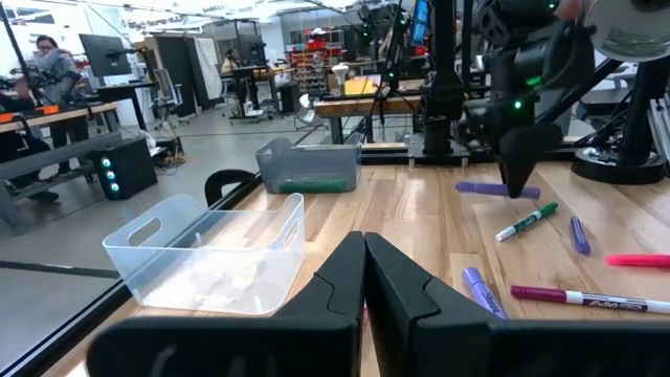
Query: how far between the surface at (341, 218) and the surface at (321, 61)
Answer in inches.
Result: roughly 174.4 inches
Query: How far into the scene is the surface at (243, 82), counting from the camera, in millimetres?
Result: roughly 4837 millimetres
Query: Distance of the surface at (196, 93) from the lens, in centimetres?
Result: roughly 471.5 centimetres
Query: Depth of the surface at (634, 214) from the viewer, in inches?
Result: roughly 18.5 inches
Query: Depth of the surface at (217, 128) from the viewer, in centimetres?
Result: roughly 516.7 centimetres
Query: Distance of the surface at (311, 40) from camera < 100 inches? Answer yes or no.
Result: no
